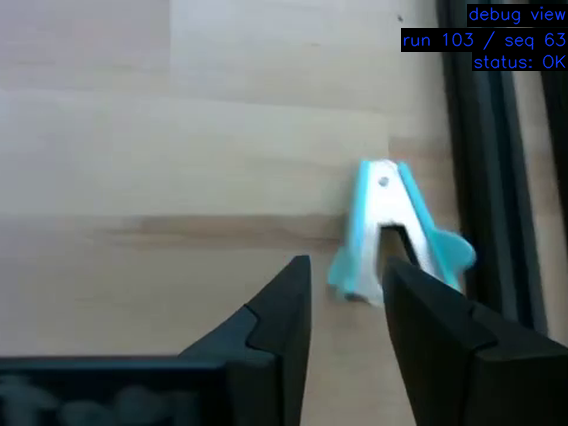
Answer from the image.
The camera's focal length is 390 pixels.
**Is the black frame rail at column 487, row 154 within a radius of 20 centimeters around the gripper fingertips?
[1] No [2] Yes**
2

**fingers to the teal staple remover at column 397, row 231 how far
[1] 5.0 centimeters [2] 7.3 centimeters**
1

